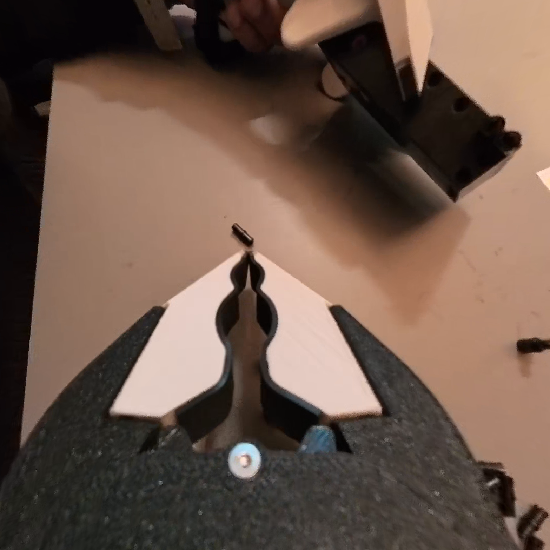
Input: Is the spot at column 357, row 422 more in the foreground than the spot at column 72, row 545? Reply YES or NO.
Output: NO
Input: Let me know whether the spot at column 401, row 292 is farther from the camera than 20 cm. Reply YES or NO.
Output: NO
Input: For the spot at column 80, row 174 and the spot at column 234, row 60, which is farther from the camera?
Output: Looks like the spot at column 234, row 60.
